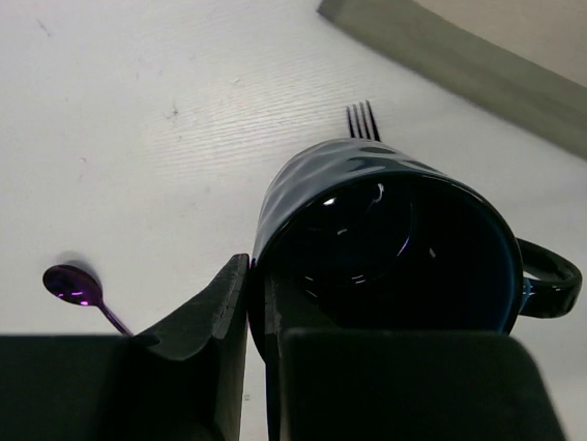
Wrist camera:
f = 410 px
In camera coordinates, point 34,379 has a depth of 31 mm.
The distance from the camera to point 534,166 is 331 mm.
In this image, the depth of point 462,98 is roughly 323 mm.
